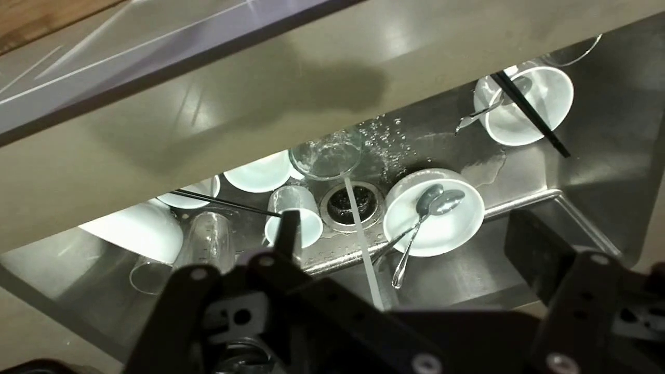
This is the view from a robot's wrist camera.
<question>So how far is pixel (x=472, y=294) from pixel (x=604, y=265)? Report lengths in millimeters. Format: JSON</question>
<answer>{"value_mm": 552}</answer>
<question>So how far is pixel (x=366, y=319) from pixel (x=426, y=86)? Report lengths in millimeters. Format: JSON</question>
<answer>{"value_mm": 262}</answer>
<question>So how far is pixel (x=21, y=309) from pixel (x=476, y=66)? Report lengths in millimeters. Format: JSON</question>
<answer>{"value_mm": 547}</answer>
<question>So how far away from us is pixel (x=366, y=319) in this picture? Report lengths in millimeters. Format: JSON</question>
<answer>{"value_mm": 84}</answer>
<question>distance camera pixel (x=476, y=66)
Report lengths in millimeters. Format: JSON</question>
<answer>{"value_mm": 305}</answer>
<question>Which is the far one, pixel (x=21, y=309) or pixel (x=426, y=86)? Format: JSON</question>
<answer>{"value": "pixel (x=21, y=309)"}</answer>
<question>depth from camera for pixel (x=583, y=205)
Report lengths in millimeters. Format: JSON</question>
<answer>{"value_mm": 614}</answer>
